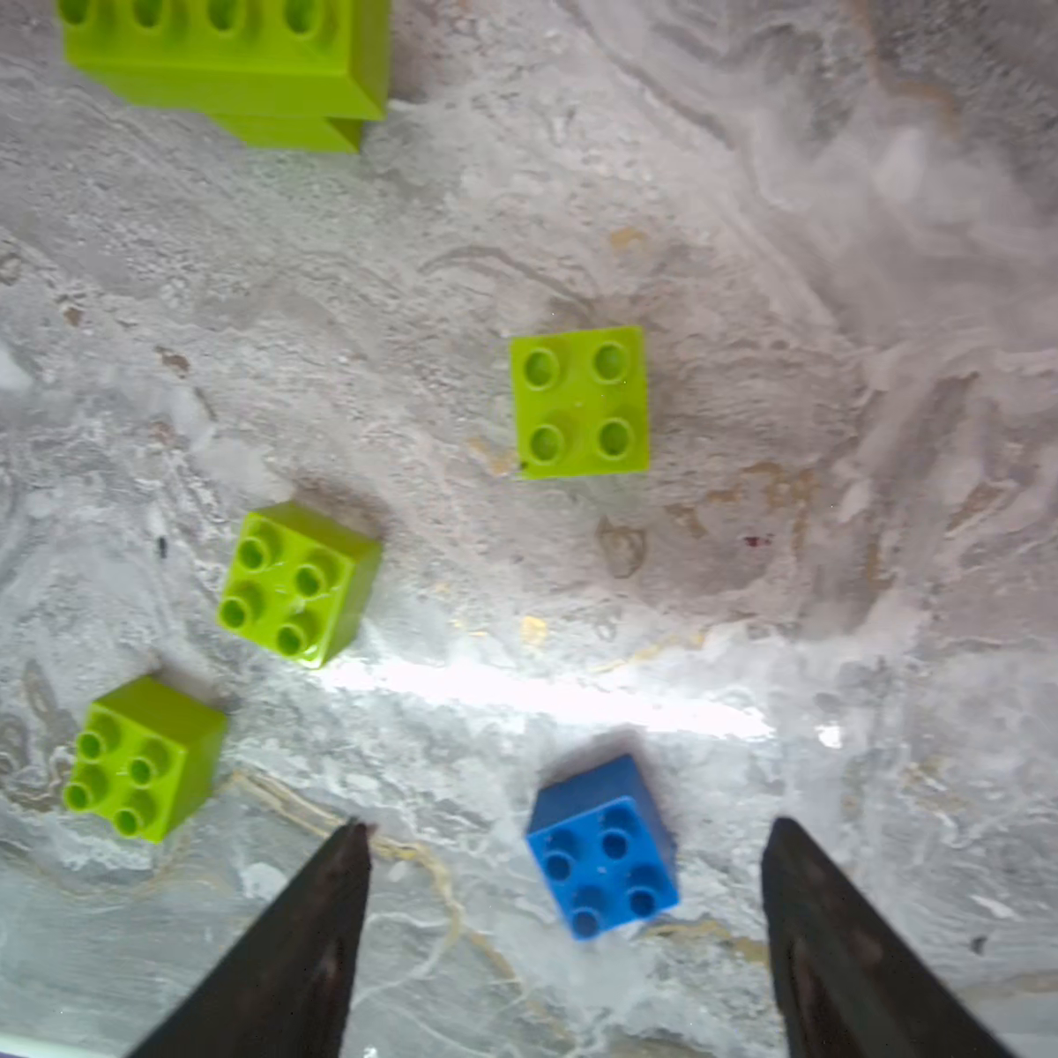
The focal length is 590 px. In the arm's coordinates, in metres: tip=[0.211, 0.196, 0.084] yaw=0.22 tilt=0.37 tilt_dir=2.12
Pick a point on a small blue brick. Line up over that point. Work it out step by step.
Small blue brick: at (602, 848)
Where the gripper would land: (595, 675)
Gap right in the picture ~ 0.005 m
Gap up in the picture ~ -0.035 m
Picture right, in the arm's axes = (cos(yaw), sin(yaw)) = (cos(0.22), sin(0.22)) = (0.976, 0.218)
Picture up, in the arm's axes = (-sin(yaw), cos(yaw)) = (-0.218, 0.976)
Move = gap right * picture right + gap up * picture up = 0.005 * (0.976, 0.218) + (-0.035) * (-0.218, 0.976) = (0.013, -0.033) m
Target = tip + move = (0.211, 0.196) + (0.013, -0.033) = (0.224, 0.163) m
Length of the move = sqrt(0.013**2 + (-0.033)**2) = 0.035 m
Lined up before moving (within 0.02 m)? 0.035 >= 0.02, so no
